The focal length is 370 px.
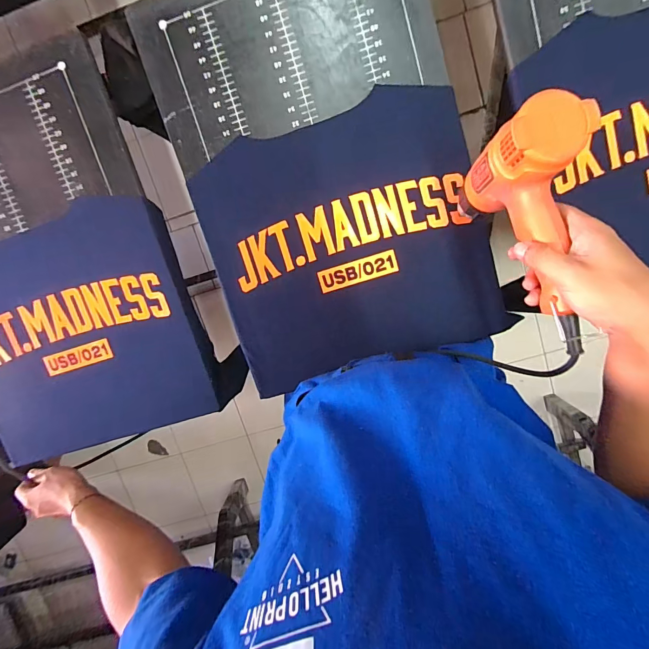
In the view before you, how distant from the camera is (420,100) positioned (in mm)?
515

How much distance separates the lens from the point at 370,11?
1.637 feet

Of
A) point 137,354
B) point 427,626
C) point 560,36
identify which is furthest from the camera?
point 137,354

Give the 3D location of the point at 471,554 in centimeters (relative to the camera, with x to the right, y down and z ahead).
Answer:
(9.0, 14.1, 22.7)

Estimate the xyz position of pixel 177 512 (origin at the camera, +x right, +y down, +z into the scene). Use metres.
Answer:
(-0.699, 0.893, 1.755)

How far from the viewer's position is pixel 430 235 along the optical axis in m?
0.547

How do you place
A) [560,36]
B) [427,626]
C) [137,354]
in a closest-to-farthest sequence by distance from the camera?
[427,626] < [560,36] < [137,354]

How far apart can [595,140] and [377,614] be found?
62.7 centimetres

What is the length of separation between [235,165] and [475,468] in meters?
0.497

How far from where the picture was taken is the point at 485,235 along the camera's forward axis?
54.2 centimetres

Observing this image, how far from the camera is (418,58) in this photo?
507 millimetres

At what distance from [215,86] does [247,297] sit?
0.305m

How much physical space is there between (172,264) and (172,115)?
0.218 m

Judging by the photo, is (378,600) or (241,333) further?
(241,333)

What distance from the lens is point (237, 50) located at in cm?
51.7

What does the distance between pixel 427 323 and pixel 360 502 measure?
0.344m

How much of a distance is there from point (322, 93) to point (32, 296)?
562 millimetres

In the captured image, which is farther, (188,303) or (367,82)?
(188,303)

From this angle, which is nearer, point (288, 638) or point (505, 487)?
point (288, 638)

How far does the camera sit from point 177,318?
592mm

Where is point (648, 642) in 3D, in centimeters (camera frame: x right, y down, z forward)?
(15.7, 15.4, 17.9)

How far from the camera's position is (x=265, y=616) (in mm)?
236

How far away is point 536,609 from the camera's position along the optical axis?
19.6 centimetres
